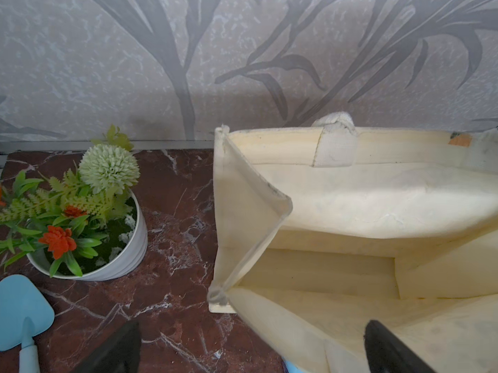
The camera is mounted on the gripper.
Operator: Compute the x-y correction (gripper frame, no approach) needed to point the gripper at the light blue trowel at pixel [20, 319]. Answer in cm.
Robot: left: 33.0 cm and down: 20.1 cm
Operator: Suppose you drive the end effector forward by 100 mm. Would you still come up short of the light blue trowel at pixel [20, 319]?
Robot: yes
